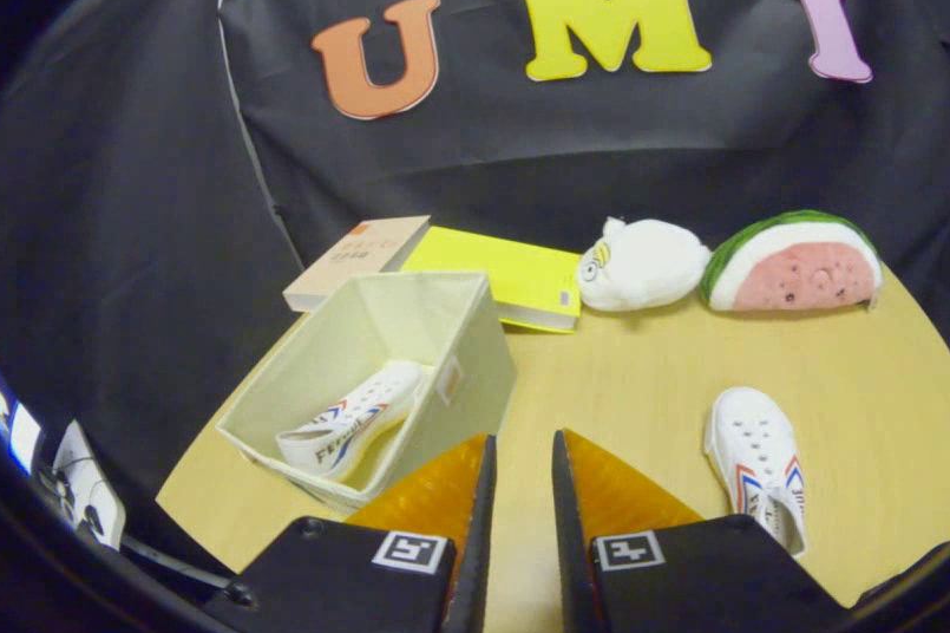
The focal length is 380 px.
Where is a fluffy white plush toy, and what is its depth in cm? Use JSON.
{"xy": [641, 262], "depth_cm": 49.2}
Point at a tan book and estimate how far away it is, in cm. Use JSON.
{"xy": [358, 259], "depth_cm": 57.0}
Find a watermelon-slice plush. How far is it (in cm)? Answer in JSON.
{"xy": [794, 260], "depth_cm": 41.0}
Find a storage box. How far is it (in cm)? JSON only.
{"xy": [458, 365], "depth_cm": 30.7}
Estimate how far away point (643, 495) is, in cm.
9.3
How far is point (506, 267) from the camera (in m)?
0.573
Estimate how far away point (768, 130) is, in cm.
56.6
